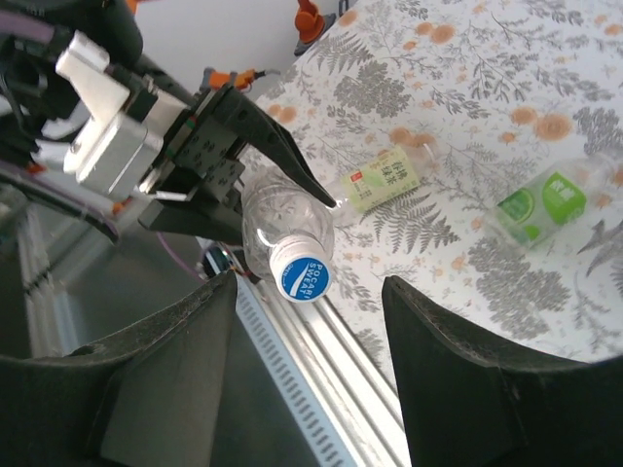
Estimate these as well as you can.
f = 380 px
The bright green labelled bottle @ (540, 204) sits 16.5 inches from the camera.
Looking at the spot at (102, 233) and the blue-and-white cap @ (300, 277), the one further back is the spot at (102, 233).
In camera coordinates, the yellow-green labelled bottle @ (380, 179) has a depth of 20.9 inches.
Along the optical axis, the spot at (522, 123) is offset behind the spot at (423, 424) by 16.9 inches.
The depth of the spot at (65, 324) minus the depth of the spot at (317, 132) comes out to 5.0 inches.
